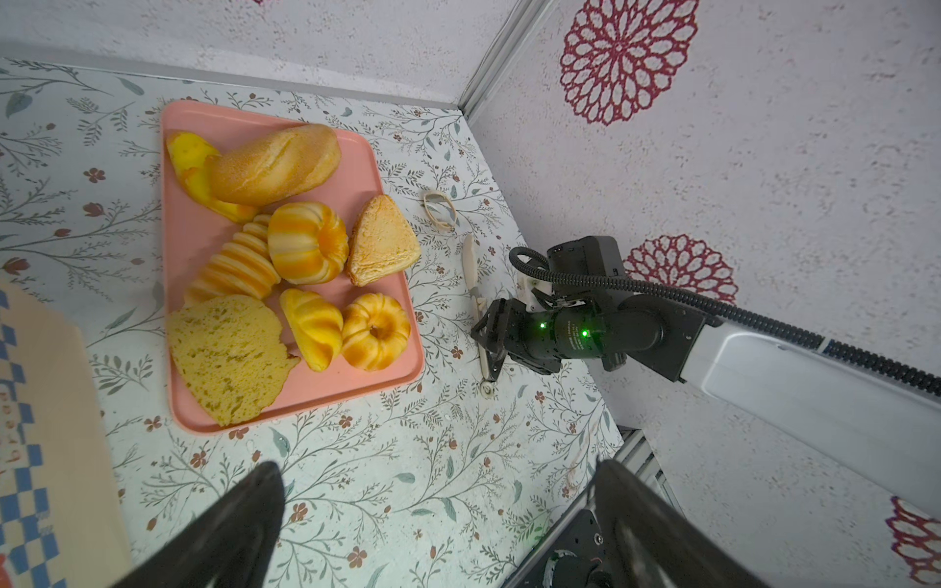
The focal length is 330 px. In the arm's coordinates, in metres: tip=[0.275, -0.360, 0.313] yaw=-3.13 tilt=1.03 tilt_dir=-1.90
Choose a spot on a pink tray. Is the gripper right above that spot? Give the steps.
Pink tray: at (181, 250)
Where the gripper would land: (288, 476)
Offset right in the image ≈ -0.147 m
Offset up in the image ≈ 0.203 m
Image right, in the arm's axes = (cos(yaw), sin(yaw)) = (cos(-3.13), sin(-3.13)) = (-1.000, -0.012)
Image up, in the arm's axes = (-sin(yaw), cos(yaw)) = (0.012, -1.000)
Move = offset right × image right + offset up × image up = -0.147 × (-1.000, -0.012) + 0.203 × (0.012, -1.000) = (0.149, -0.201) m
Goal = tip + move = (0.275, -0.360) + (0.149, -0.201) = (0.424, -0.561) m
Length of the move = √(0.149² + (-0.201)²) = 0.250 m
Lined up (within 0.02 m)? 0.250 ≥ 0.02, so no
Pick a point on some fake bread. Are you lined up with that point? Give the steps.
Fake bread: at (307, 250)
Where the gripper would land: (288, 476)
Offset right in the image ≈ -0.031 m (measured in the arm's xy plane; from this camera angle, the point appears right of the landing spot)
Offset up in the image ≈ 0.198 m
Image right, in the arm's axes = (cos(yaw), sin(yaw)) = (cos(-3.13), sin(-3.13)) = (-1.000, -0.012)
Image up, in the arm's axes = (-sin(yaw), cos(yaw)) = (0.012, -1.000)
Move = offset right × image right + offset up × image up = -0.031 × (-1.000, -0.012) + 0.198 × (0.012, -1.000) = (0.033, -0.198) m
Goal = tip + move = (0.275, -0.360) + (0.033, -0.198) = (0.308, -0.558) m
Length of the move = √(0.033² + (-0.198)²) = 0.201 m
Lined up (within 0.02 m)? 0.201 ≥ 0.02, so no
